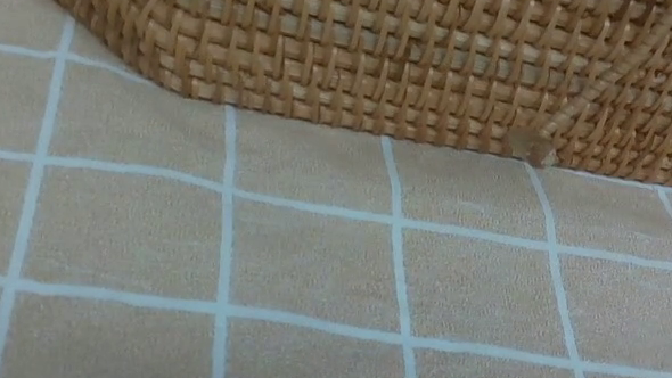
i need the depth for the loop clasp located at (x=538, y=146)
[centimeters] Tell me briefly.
Looks like 30.7 cm.
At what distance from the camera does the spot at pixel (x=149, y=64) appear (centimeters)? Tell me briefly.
29.6 cm from the camera.
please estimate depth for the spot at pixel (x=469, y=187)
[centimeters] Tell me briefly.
About 31.3 cm.
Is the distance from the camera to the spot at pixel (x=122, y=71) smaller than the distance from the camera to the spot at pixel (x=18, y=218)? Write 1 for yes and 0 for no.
0
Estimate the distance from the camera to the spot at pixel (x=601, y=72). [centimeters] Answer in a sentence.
The camera is 28.5 cm from the spot at pixel (x=601, y=72).
